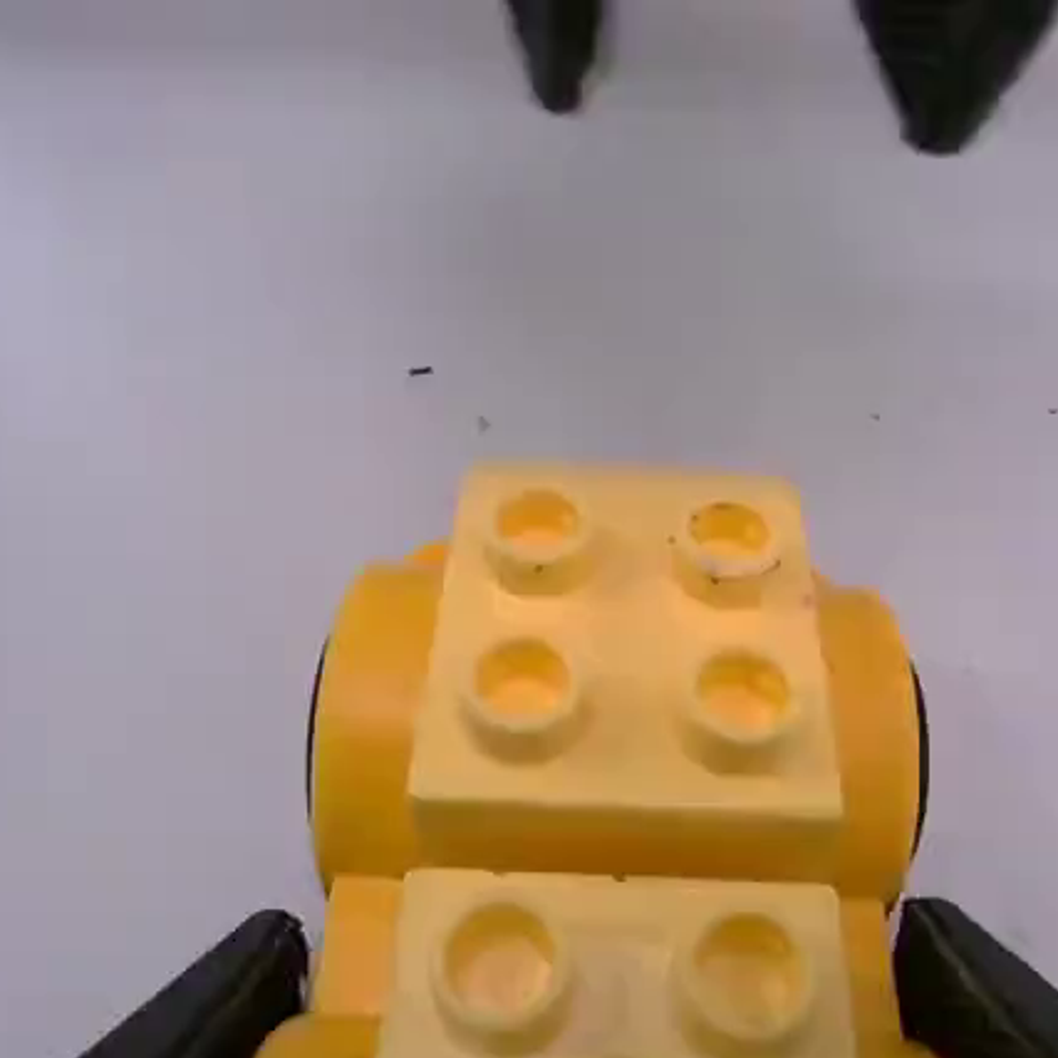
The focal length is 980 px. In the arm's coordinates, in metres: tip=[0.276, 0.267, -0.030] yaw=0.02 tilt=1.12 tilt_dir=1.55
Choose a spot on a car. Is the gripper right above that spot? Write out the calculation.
Car: at (630, 769)
Where the gripper would land: (612, 962)
Error right in the image: about -0.001 m
Error up in the image: about 0.004 m
Image right, in the arm's axes = (cos(yaw), sin(yaw)) = (cos(0.02), sin(0.02)) = (1.000, 0.020)
Image up, in the arm's axes = (-sin(yaw), cos(yaw)) = (-0.020, 1.000)
Move = error right * image right + error up * image up = -0.001 * (1.000, 0.020) + 0.004 * (-0.020, 1.000) = (-0.001, 0.004) m
Goal = tip + move = (0.276, 0.267) + (-0.001, 0.004) = (0.275, 0.271) m
Length of the move = sqrt((-0.001)^2 + 0.004^2) = 0.004 m
Lined up (within 0.02 m)? 0.004 < 0.02, so yes
